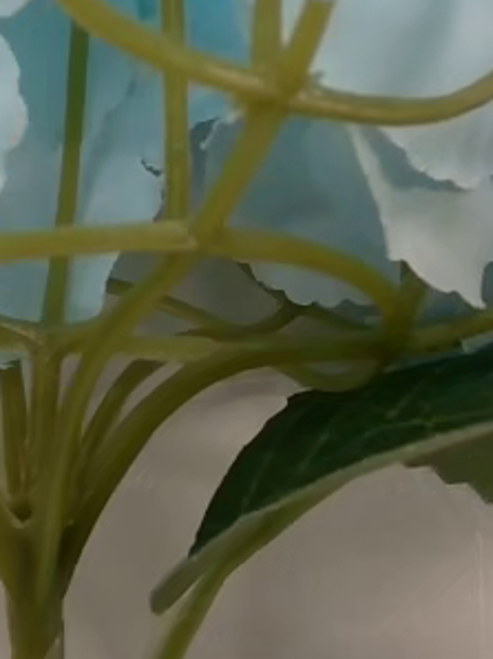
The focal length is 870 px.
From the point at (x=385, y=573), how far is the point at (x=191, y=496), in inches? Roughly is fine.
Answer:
roughly 1 inch
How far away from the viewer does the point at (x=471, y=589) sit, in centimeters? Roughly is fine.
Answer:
roughly 11 centimeters
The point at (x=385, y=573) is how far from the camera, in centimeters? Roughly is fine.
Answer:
roughly 11 centimeters
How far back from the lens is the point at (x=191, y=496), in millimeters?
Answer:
roughly 108 millimeters
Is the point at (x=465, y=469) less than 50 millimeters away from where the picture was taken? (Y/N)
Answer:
N
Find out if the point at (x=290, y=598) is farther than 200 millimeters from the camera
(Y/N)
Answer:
N
